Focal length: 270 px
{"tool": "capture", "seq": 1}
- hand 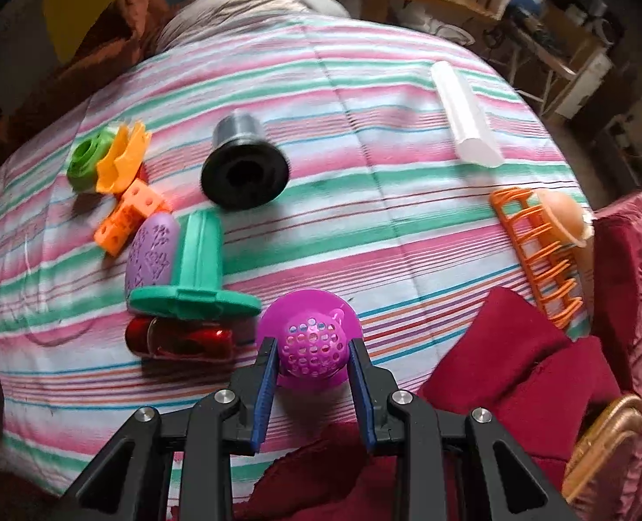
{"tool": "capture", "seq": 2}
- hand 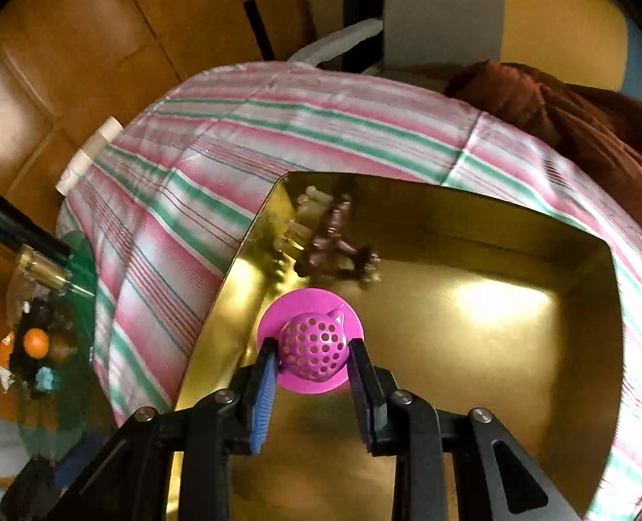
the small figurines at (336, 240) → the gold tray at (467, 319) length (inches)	4
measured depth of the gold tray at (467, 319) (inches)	7
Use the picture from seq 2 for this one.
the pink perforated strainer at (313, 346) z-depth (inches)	4
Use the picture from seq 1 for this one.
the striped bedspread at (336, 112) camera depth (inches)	9
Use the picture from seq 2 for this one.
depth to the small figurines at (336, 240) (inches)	7
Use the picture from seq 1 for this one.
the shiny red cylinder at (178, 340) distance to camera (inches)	5
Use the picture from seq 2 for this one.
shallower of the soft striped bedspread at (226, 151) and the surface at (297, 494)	surface at (297, 494)
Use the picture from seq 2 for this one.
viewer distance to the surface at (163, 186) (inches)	12
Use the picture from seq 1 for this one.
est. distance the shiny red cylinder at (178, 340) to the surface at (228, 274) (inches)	2
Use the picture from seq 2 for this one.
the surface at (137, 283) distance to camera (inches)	9
